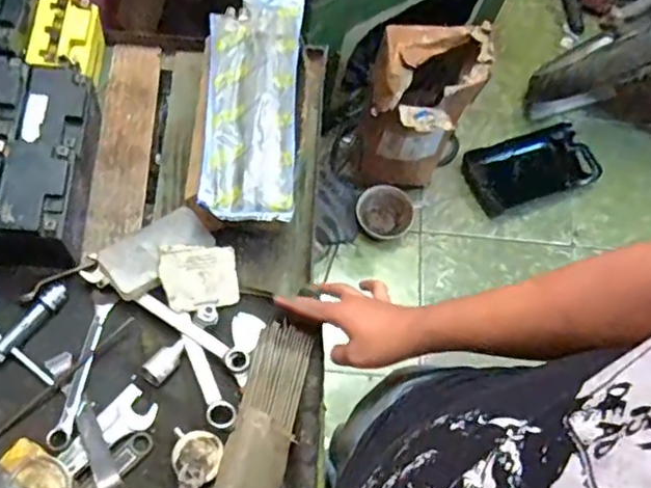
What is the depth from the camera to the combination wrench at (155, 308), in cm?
70.0
